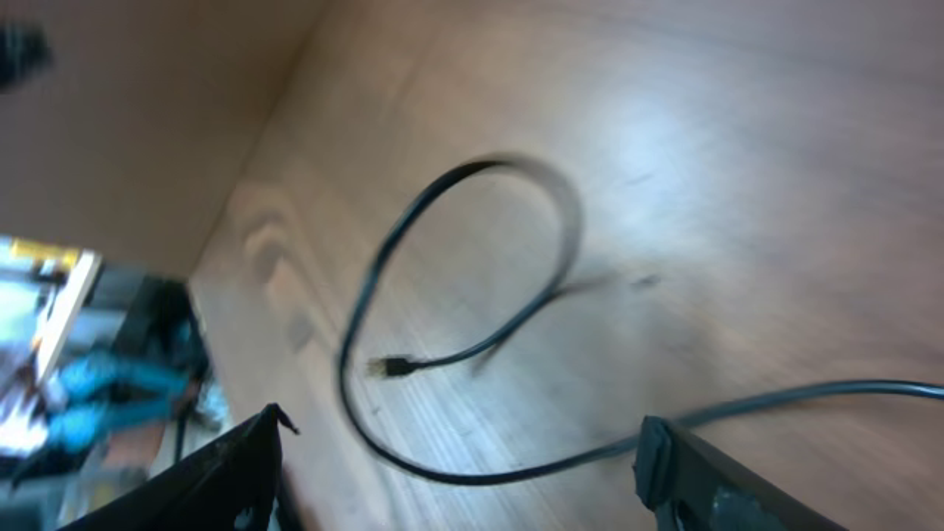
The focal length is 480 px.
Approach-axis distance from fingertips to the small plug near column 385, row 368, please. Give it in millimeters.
259

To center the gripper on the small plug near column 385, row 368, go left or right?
left

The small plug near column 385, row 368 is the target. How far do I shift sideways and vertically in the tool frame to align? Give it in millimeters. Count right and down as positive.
(-70, 176)

